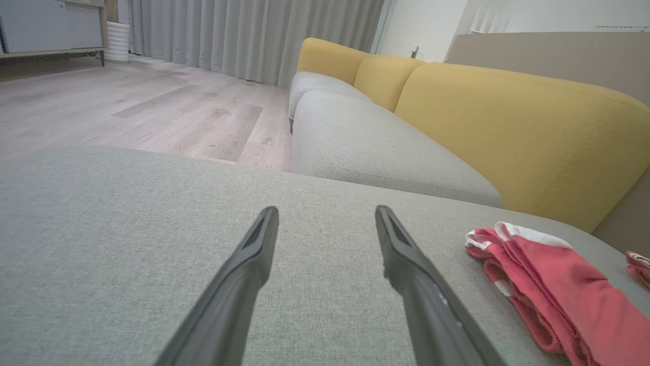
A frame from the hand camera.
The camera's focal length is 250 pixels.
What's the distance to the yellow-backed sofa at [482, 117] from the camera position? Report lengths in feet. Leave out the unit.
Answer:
2.9
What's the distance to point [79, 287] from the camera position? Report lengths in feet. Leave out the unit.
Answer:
0.5
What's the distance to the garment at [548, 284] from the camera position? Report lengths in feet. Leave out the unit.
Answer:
0.7
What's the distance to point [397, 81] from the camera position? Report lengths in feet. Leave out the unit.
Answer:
5.4
